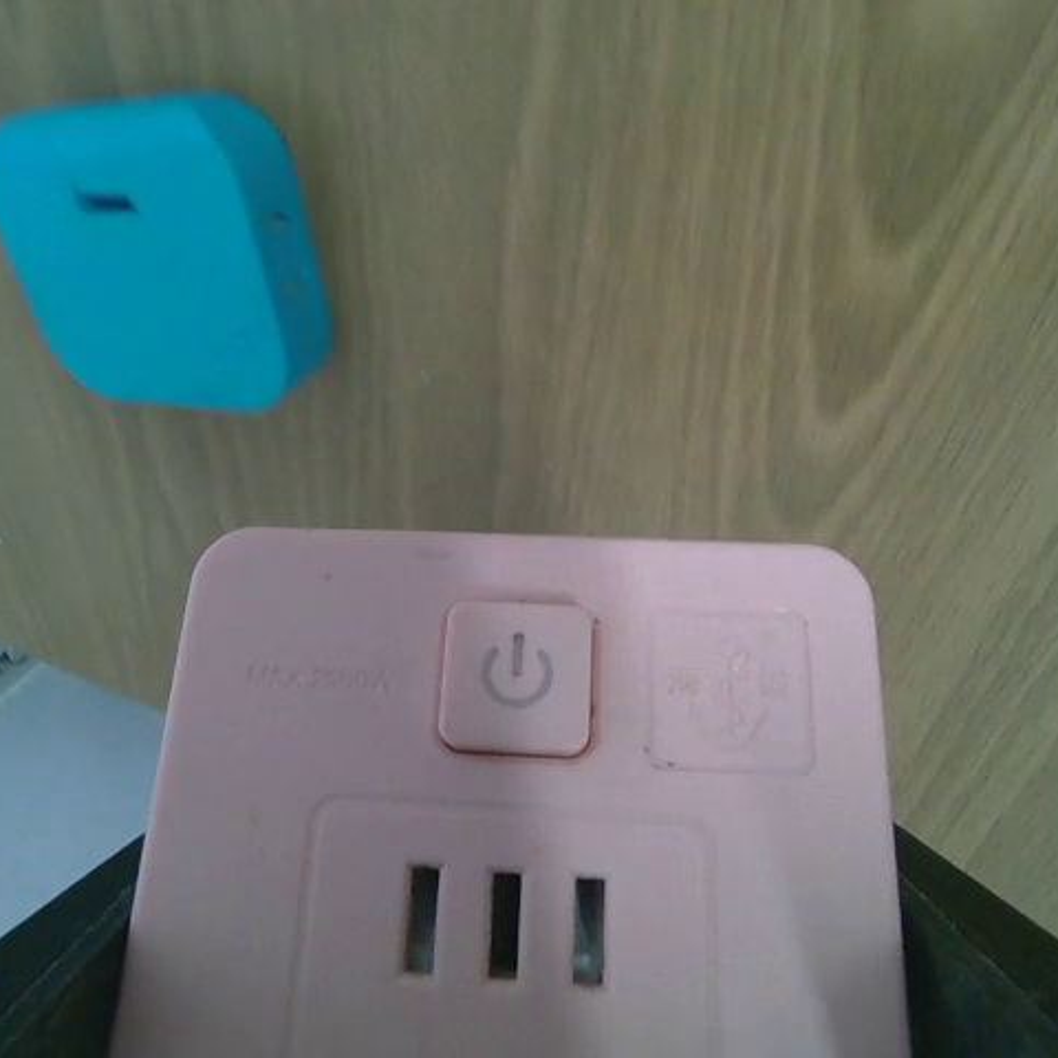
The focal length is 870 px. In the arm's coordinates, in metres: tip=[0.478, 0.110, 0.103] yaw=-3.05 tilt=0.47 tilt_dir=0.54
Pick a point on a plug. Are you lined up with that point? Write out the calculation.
Plug: pixel (510, 838)
Spot straight below the gripper: (708, 465)
Gap right in the image ≈ 0.008 m (measured in the arm's xy plane; from this camera angle, the point appears left of the landing spot)
Gap up in the image ≈ 0.028 m (measured in the arm's xy plane; from this camera angle, the point appears below the landing spot)
Image right, in the arm's axes = (cos(yaw), sin(yaw)) = (cos(-3.05), sin(-3.05)) = (-0.996, -0.091)
Image up, in the arm's axes = (-sin(yaw), cos(yaw)) = (0.091, -0.996)
Move = gap right × image right + gap up × image up = 0.008 × (-0.996, -0.091) + 0.028 × (0.091, -0.996) = (-0.005, -0.029) m
Goal = tip + move = (0.478, 0.110) + (-0.005, -0.029) = (0.473, 0.081) m
Length of the move = √((-0.005)² + (-0.029)²) = 0.029 m
Lined up (within 0.02 m)? 0.029 ≥ 0.02, so no
